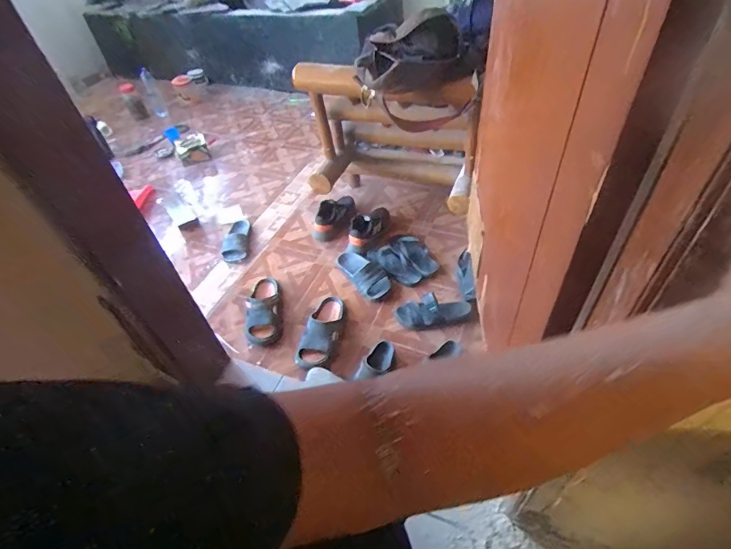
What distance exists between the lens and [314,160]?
2531 mm

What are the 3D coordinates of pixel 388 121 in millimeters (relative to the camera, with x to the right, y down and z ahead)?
(101, -666, 1791)

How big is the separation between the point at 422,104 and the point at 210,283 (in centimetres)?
116.3

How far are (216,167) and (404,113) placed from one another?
4.451ft

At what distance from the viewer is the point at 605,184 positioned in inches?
16.19

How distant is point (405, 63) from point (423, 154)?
599mm

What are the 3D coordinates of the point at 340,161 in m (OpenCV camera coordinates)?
(-0.115, -0.509, 1.855)

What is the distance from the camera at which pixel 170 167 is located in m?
2.529

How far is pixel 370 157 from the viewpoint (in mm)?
1969

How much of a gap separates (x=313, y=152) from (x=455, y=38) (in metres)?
1.414

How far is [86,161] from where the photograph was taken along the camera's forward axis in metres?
0.595

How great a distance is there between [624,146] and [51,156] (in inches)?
28.08

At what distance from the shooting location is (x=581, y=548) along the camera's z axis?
776mm

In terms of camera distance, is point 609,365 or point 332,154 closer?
point 609,365

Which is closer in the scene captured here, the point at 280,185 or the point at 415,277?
the point at 415,277

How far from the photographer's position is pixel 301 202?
2105 mm

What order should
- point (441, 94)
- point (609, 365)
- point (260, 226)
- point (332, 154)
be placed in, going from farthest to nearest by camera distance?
point (260, 226) > point (332, 154) > point (441, 94) > point (609, 365)

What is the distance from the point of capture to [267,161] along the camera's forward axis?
260.5cm

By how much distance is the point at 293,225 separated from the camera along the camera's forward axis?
1.957m

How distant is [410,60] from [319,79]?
1.273ft

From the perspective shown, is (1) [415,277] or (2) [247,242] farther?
(2) [247,242]

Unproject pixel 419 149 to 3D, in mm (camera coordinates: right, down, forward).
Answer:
(238, -554, 1816)

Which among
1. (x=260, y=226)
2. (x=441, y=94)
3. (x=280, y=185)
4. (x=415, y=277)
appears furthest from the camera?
(x=280, y=185)
